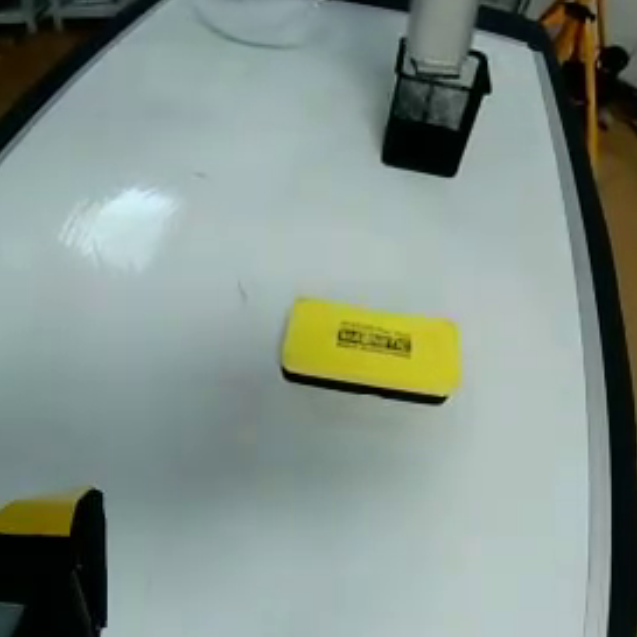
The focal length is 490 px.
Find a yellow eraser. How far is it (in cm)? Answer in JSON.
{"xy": [346, 346], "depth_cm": 29.8}
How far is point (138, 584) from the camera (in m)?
0.21
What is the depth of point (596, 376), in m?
0.34
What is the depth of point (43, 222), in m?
0.34
